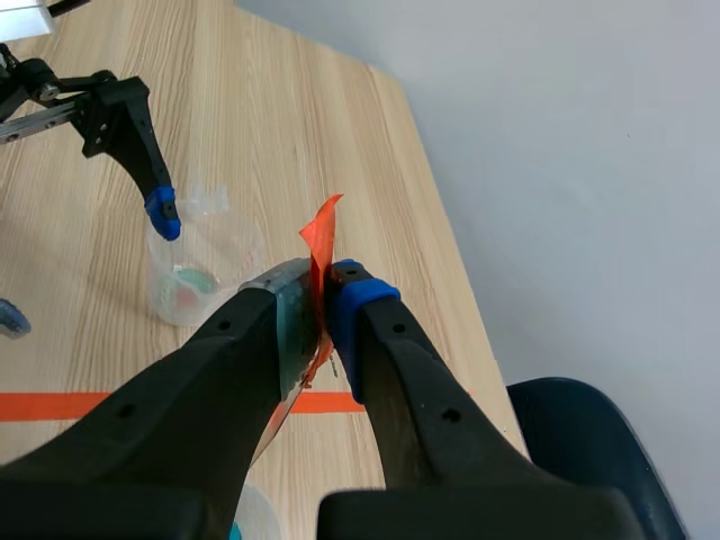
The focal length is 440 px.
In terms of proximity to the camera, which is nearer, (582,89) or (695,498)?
(582,89)

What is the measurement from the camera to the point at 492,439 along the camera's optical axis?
2.42 inches

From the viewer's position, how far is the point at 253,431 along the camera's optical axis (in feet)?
0.314

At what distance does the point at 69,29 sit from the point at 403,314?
631mm

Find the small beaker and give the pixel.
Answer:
(203, 270)

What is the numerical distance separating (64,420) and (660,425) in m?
1.397

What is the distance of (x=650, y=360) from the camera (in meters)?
1.078

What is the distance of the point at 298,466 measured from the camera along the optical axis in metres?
0.386

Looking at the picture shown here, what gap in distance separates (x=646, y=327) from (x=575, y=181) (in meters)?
0.422

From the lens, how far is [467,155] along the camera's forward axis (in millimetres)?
927

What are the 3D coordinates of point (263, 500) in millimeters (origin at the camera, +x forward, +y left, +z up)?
(354, 83, -189)

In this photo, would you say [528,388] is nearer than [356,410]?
No

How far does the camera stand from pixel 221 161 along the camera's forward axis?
0.531 meters

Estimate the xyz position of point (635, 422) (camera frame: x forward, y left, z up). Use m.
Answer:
(1.233, -0.761, -0.440)

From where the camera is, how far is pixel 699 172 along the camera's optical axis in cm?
77.7

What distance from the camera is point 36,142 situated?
424 millimetres

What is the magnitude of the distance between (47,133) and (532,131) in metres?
0.773

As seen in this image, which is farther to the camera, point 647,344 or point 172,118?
point 647,344
